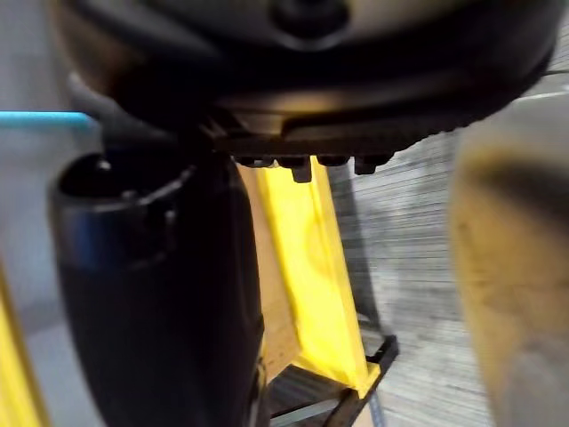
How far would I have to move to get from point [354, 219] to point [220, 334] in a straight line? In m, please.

That's roughly 0.719 m.

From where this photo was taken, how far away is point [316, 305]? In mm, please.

It's about 639 mm away.

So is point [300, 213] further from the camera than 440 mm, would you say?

Yes.

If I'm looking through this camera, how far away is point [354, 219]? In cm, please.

Roughly 75.1 cm.

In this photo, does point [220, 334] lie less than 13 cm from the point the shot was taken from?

Yes.

